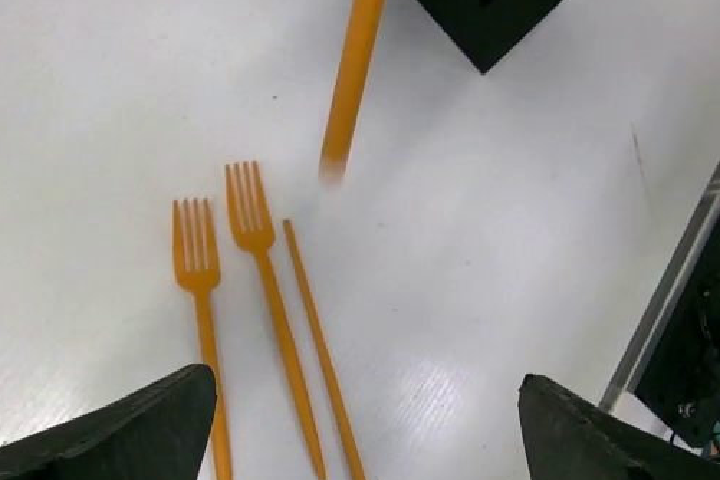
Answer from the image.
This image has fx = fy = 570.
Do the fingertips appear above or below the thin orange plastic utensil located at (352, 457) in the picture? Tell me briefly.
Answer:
The fingertips appear above the thin orange plastic utensil located at (352, 457) in the picture.
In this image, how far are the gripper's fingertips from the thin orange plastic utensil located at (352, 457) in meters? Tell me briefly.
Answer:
0.175 metres.
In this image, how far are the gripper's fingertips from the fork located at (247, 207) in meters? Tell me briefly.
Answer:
0.192 metres.
